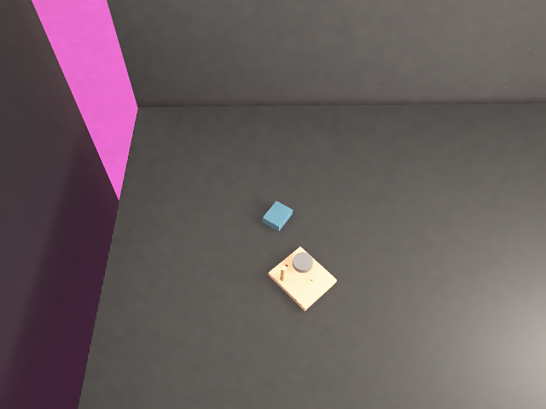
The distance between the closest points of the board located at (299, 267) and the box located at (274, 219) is 2.2 inches.
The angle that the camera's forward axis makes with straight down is 36°.
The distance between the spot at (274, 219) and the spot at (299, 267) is 4.6 inches.
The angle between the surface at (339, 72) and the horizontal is 90°.
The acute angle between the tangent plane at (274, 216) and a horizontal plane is 0°.
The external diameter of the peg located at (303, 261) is 1.5 inches.
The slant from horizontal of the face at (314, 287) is 0°.
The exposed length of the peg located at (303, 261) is 0.5 inches.
